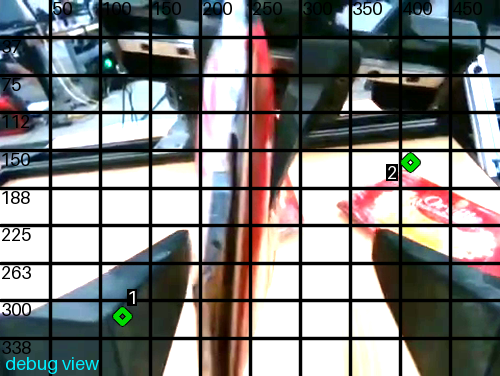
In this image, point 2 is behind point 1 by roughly 0.369 m.
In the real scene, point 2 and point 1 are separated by 0.439 m, point to point.
